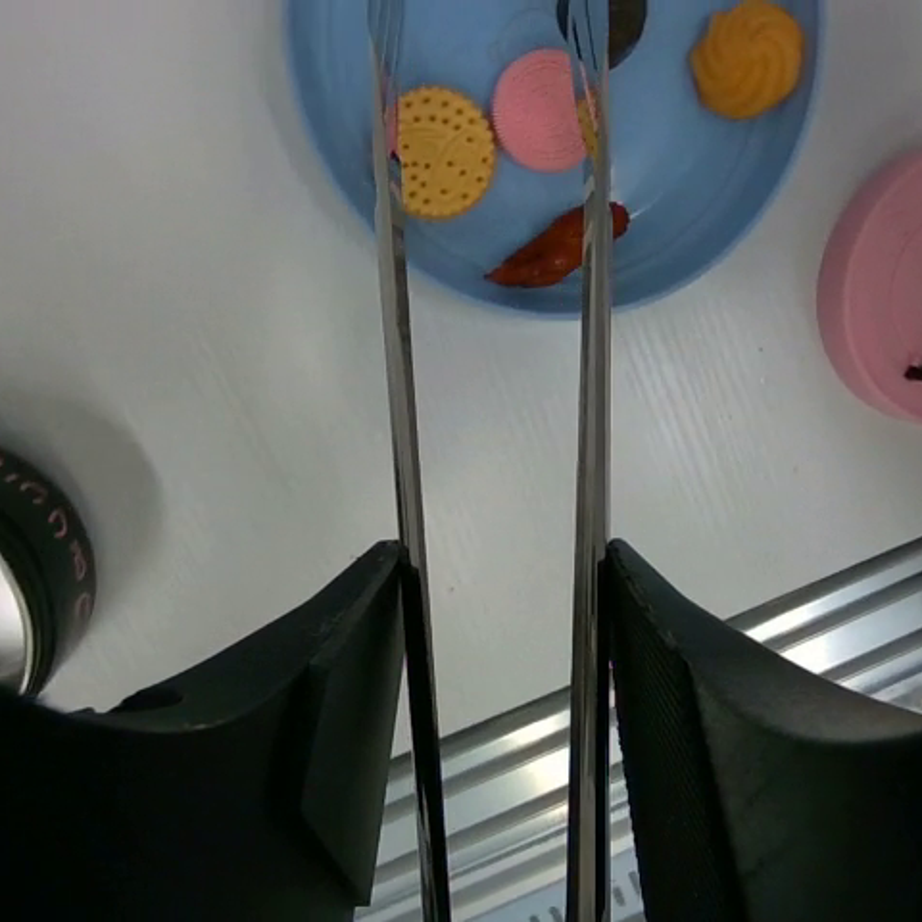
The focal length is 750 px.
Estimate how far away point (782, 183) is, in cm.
28.7
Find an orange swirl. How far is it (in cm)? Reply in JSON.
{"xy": [750, 54], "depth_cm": 27.7}
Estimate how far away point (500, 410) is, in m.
0.323
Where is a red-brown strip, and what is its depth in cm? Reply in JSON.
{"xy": [554, 252], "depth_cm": 28.8}
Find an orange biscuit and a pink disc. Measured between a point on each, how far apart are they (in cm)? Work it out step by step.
Orange biscuit: at (446, 150), depth ≈ 28.2 cm
Pink disc: at (542, 106), depth ≈ 28.6 cm
Offset in the image plane ≈ 4.1 cm
Depth offset = 28.6 − 28.2 = 0.4 cm
Straight-line distance = √(offset in the image plane² + depth offset²) = √(4.1² + 0.4²) = 4.1 cm
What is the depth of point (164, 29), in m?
0.275
